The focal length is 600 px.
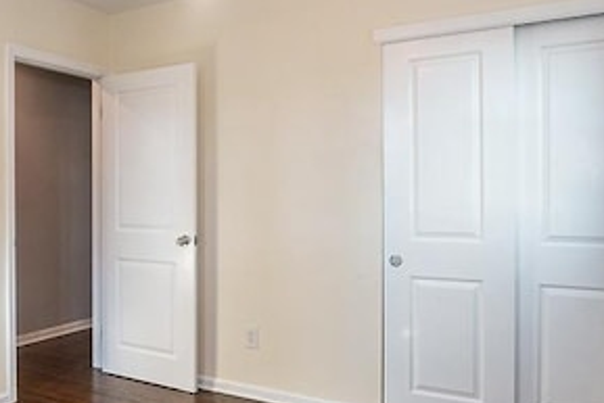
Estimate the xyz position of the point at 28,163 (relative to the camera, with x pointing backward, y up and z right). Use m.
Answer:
(-4.74, 0.32, -2.32)

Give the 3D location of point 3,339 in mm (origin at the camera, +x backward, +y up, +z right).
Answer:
(-3151, -788, -1705)

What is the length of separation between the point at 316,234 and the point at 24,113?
2.81m

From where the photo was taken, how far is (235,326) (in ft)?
12.0

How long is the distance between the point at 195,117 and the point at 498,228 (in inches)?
70.5

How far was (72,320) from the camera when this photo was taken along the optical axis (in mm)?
5167

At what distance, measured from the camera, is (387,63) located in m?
3.28

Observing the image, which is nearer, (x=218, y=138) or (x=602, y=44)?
(x=602, y=44)

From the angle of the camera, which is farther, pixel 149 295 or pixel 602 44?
pixel 149 295

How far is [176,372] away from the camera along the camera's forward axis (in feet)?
12.0

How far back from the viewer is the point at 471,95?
10.3 feet

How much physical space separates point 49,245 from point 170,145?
1.99 meters

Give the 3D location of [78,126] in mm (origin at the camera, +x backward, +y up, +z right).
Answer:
(-5234, 695, -2071)

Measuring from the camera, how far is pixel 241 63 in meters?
3.63

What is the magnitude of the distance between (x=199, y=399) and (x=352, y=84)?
2027mm

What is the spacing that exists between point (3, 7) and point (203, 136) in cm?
140

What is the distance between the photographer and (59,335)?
4.96 m

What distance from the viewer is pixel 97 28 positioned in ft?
12.8

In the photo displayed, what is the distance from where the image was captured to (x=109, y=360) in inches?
155

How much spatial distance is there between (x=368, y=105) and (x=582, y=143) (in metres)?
0.99
